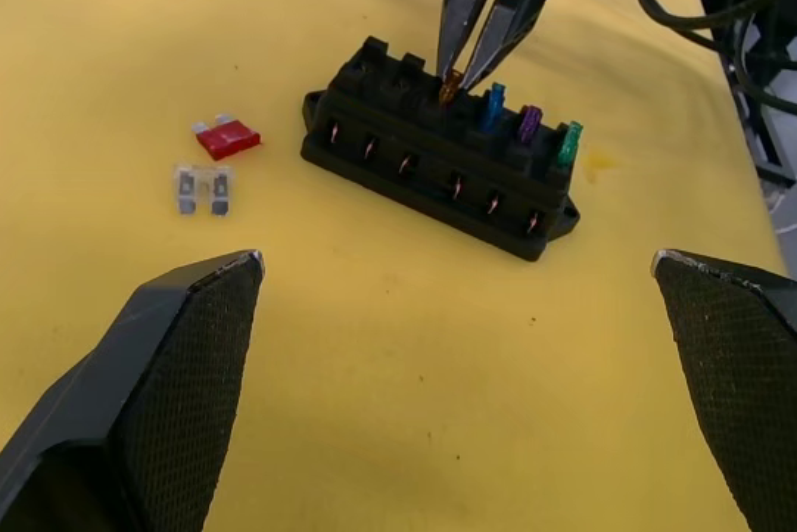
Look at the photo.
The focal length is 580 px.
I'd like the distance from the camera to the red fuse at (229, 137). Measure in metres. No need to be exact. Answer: about 0.21 metres
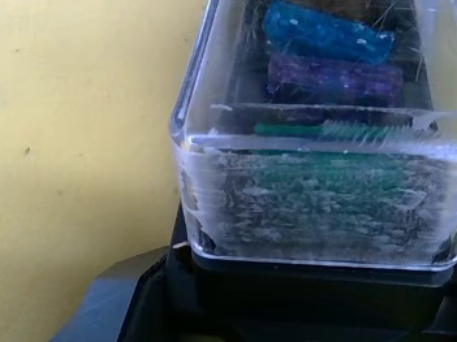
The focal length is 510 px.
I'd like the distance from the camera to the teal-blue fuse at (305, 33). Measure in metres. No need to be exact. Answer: about 0.08 metres
